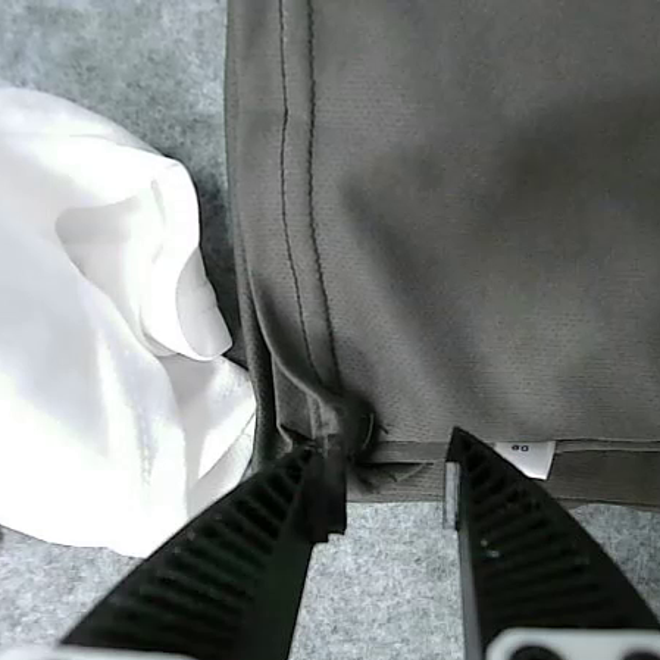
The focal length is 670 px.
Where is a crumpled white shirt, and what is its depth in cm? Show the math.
Pixel: (50, 325)
Opposite edges: (85, 110), (85, 546)
Size in pixels = 546 − 110 = 436 px
Real size ≈ 10.3 cm
Depth = focal length × real size ÷ size in pixels = 670 × 10.3 ÷ 436 = 15.8 cm
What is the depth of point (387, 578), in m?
0.203
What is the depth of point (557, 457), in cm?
17.7
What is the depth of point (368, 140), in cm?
15.6
